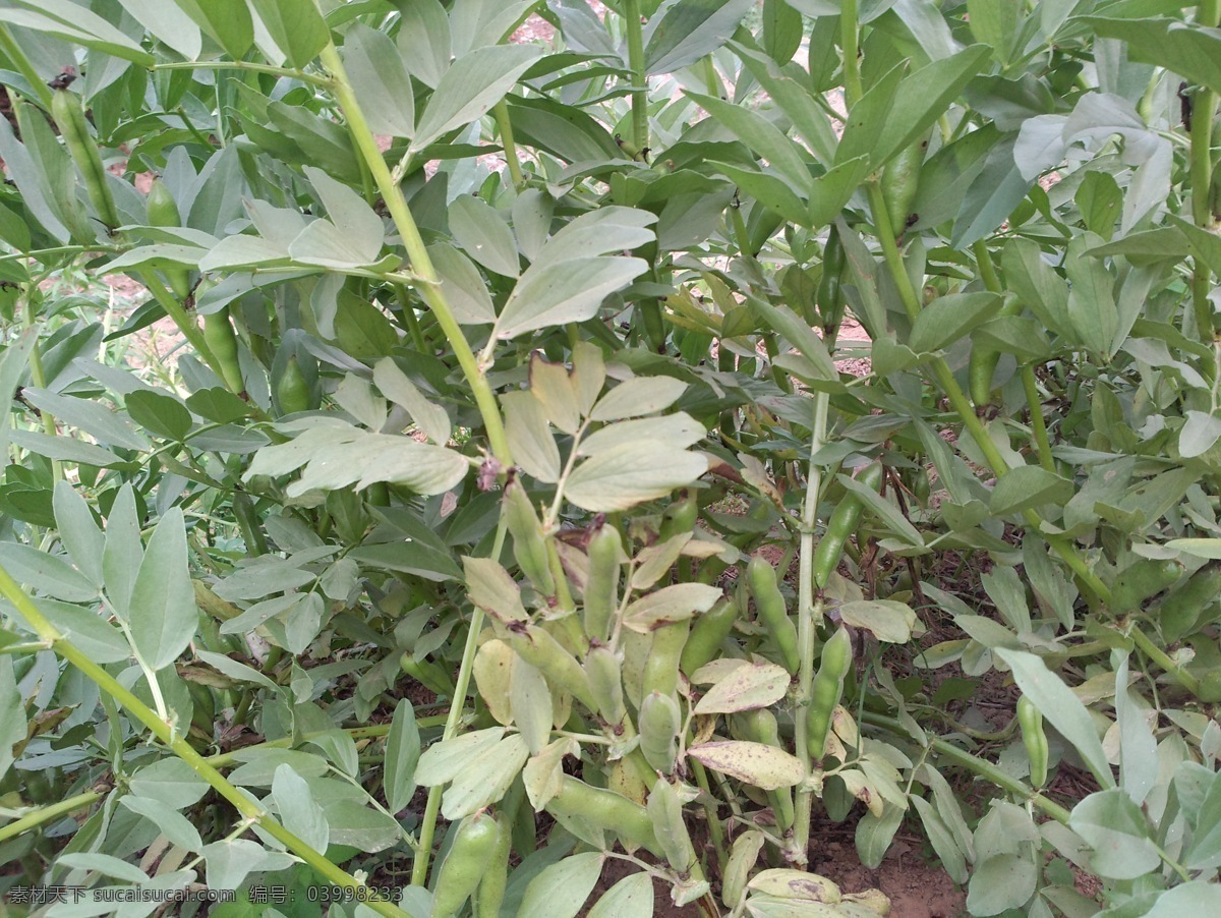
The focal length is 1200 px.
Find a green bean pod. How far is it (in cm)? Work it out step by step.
Pixel: (84, 153)
Edge pixels: (59, 90), (114, 228)
Size in pixels = sqrt((114 - 59)**2 + (228 - 90)**2) = 149 px
Real size ~ 8.6 cm
Depth = focal length * real size / size in pixels = 1200 * 8.6 / 149 = 69.3 cm
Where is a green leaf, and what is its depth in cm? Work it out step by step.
Pixel: (564, 293)
Edge pixels: (496, 323), (643, 261)
Size in pixels = sqrt((643 - 496)**2 + (323 - 261)**2) = 160 px
Real size ~ 7.6 cm
Depth = focal length * real size / size in pixels = 1200 * 7.6 / 160 = 57.0 cm
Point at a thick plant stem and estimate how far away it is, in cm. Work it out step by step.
Pixel: (807, 619)
Edge pixels: (800, 861), (822, 392)
Size in pixels = sqrt((822 - 800)**2 + (861 - 392)**2) = 470 px
Real size ~ 26.4 cm
Depth = focal length * real size / size in pixels = 1200 * 26.4 / 470 = 67.4 cm
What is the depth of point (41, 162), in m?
0.70
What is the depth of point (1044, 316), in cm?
66.9
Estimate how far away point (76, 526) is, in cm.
62.9
